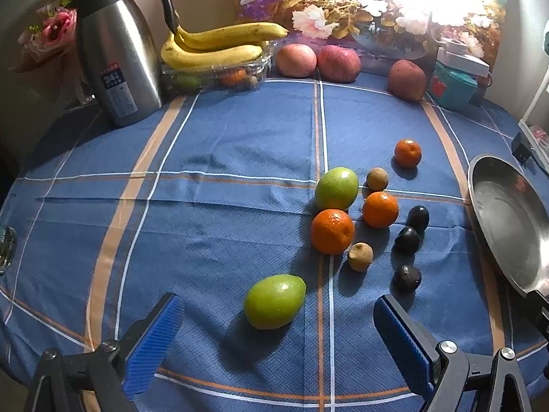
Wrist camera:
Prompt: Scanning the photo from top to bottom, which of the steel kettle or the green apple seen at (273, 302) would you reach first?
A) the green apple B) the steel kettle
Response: B)

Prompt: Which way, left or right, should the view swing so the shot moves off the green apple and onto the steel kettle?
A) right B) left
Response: B)

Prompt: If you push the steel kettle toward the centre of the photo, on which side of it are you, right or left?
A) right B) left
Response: B)

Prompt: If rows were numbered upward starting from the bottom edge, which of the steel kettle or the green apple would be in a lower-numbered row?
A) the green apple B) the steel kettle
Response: A)

